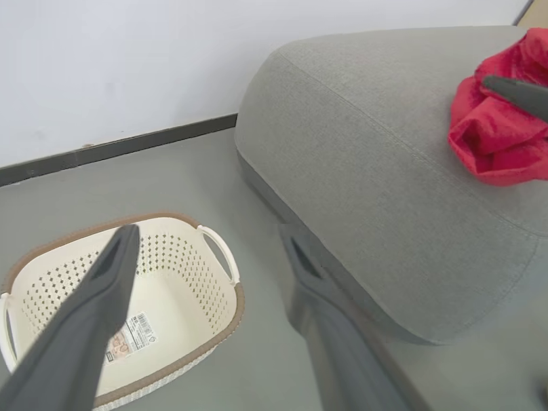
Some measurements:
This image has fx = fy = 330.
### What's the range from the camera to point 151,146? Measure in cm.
84.8 cm.

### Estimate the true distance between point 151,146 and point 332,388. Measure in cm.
87.0 cm.

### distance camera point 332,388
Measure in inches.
2.8 in.

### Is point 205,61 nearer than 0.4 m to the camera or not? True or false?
False.

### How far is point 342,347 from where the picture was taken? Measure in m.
0.070 m.

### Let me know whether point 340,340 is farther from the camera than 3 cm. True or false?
True.

